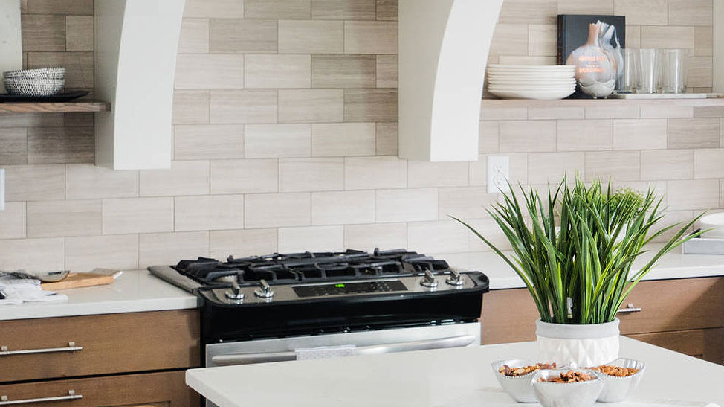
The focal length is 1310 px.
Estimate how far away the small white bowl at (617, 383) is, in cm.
219.3
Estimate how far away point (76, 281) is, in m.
3.598
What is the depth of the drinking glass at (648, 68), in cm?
446.5
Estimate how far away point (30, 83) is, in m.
3.697
